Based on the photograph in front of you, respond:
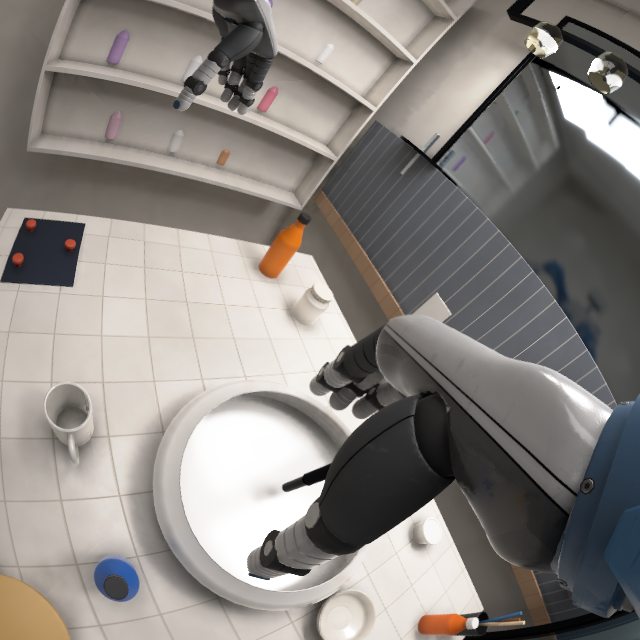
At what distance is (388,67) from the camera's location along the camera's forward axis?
1106 millimetres

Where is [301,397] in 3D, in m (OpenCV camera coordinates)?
(-0.036, 0.151, 0.582)

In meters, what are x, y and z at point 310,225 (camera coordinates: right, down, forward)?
(-0.057, -0.562, 1.758)

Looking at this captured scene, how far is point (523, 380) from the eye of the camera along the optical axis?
0.074 m

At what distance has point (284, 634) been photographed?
0.316 m

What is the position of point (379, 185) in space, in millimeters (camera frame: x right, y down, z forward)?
(265, -600, 1255)

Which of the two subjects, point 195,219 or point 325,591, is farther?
point 195,219

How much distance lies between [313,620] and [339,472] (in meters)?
0.541

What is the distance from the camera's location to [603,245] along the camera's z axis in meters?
0.654

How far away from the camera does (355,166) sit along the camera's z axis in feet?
4.479

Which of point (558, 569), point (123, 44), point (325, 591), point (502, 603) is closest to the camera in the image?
point (558, 569)

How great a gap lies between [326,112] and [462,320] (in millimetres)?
1145

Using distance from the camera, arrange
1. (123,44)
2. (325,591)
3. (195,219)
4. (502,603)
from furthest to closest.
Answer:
(195,219) → (502,603) → (123,44) → (325,591)

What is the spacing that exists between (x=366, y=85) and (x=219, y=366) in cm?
143.2

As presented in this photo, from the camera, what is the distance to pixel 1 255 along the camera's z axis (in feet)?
1.296

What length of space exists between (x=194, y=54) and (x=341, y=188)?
0.948 meters

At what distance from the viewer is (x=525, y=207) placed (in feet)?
2.819

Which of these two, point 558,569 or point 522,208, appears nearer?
point 558,569

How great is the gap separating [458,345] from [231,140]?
57.32 inches

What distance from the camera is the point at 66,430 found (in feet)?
0.945

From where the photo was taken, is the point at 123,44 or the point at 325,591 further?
the point at 123,44

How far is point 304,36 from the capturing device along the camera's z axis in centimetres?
88.1
